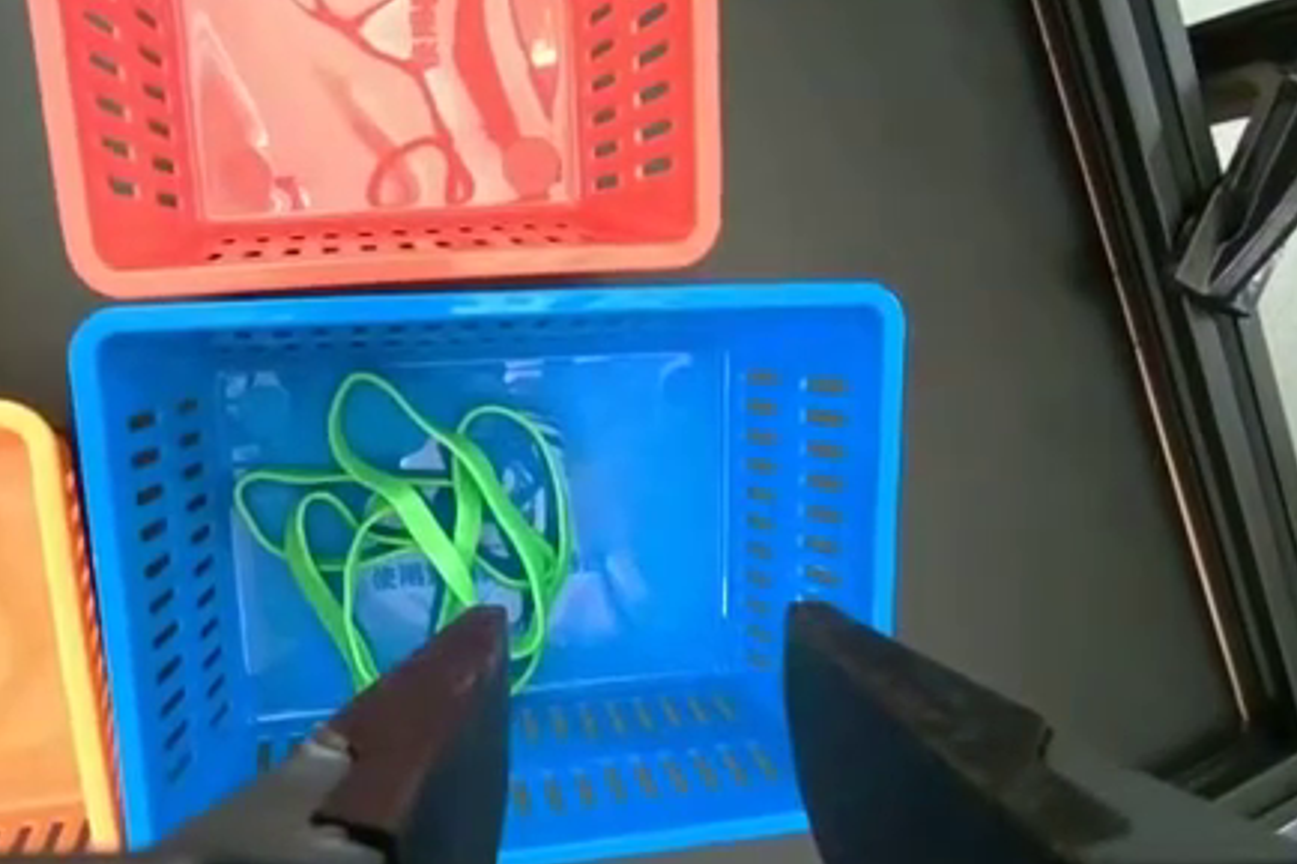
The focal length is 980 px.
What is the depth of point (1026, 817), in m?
0.061
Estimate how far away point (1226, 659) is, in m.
0.288
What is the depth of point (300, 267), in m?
0.169
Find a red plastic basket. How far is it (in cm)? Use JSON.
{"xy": [327, 124], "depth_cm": 21.6}
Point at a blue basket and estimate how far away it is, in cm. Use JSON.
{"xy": [712, 393], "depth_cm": 24.6}
